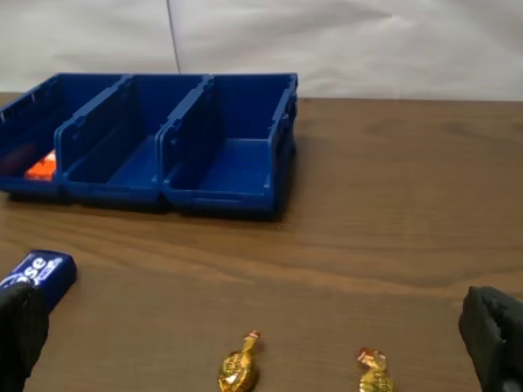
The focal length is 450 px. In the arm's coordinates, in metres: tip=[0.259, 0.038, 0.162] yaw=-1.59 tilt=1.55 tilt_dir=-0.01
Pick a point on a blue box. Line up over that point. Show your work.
Blue box: pixel (36, 272)
Going straight down, the gripper lands: below the image
Gap right in the image ≈ -0.177 m
Gap up in the image ≈ 0.161 m
Image right, in the arm's axes = (cos(yaw), sin(yaw)) = (cos(-1.59), sin(-1.59)) = (-0.019, -1.000)
Image up, in the arm's axes = (-sin(yaw), cos(yaw)) = (1.000, -0.019)
Move = gap right × image right + gap up × image up = -0.177 × (-0.019, -1.000) + 0.161 × (1.000, -0.019) = (0.164, 0.174) m
Goal = tip + move = (0.259, 0.038) + (0.164, 0.174) = (0.423, 0.212) m
Length of the move = √(0.164² + 0.174²) = 0.239 m
Already lined up (within 0.02 m)? 0.239 ≥ 0.02, so no
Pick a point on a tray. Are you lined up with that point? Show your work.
Tray: pixel (232, 196)
Going straight down, the gripper lands: below the image
Gap right in the image ≈ -0.038 m
Gap up in the image ≈ 0.231 m
Image right, in the arm's axes = (cos(yaw), sin(yaw)) = (cos(-1.59), sin(-1.59)) = (-0.019, -1.000)
Image up, in the arm's axes = (-sin(yaw), cos(yaw)) = (1.000, -0.019)
Move = gap right × image right + gap up × image up = -0.038 × (-0.019, -1.000) + 0.231 × (1.000, -0.019) = (0.232, 0.034) m
Goal = tip + move = (0.259, 0.038) + (0.232, 0.034) = (0.491, 0.072) m
Length of the move = √(0.232² + 0.034²) = 0.234 m
Lined up (within 0.02 m)? 0.234 ≥ 0.02, so no
